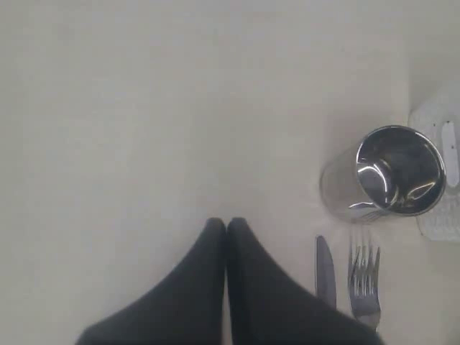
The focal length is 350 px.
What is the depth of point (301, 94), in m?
0.360
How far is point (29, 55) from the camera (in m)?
0.347
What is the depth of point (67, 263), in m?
0.296
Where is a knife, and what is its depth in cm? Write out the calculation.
Position in the image: (325, 276)
Opposite edges: (315, 272), (333, 271)
Size in the image = √((333 - 315)² + (272 - 271)²) = 18 px
Actual size ≈ 1.6 cm
Distance from the camera = focal length × actual size / size in the image = 350 × 1.6 / 18 = 31.1 cm
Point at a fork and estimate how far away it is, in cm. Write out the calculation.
Position in the image: (363, 267)
Opposite edges: (348, 284), (377, 284)
Size in the image = 377 - 348 = 29 px
Actual size ≈ 2.5 cm
Distance from the camera = focal length × actual size / size in the image = 350 × 2.5 / 29 = 30.2 cm
